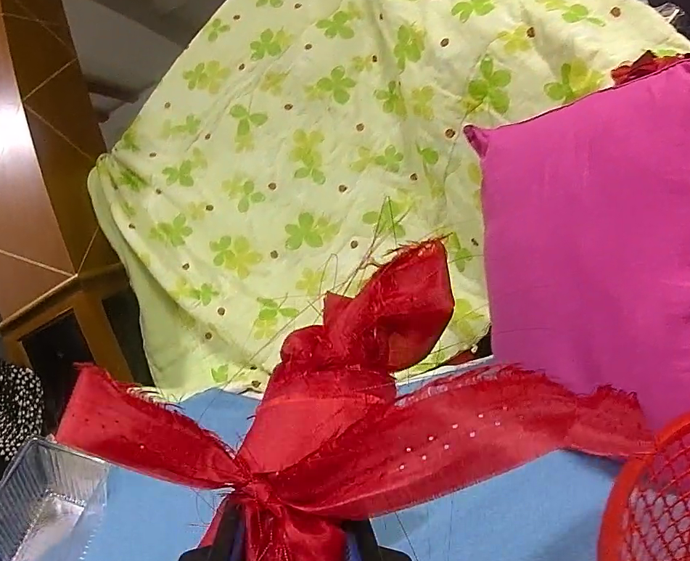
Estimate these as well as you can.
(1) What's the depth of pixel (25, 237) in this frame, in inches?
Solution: 41 inches
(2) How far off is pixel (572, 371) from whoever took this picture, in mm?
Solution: 381 millimetres
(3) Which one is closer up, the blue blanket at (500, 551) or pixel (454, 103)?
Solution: The blue blanket at (500, 551)
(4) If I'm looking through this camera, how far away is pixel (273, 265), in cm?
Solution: 110 centimetres
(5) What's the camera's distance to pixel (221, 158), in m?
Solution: 1.14 metres
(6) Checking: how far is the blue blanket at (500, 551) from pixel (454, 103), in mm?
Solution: 715 millimetres
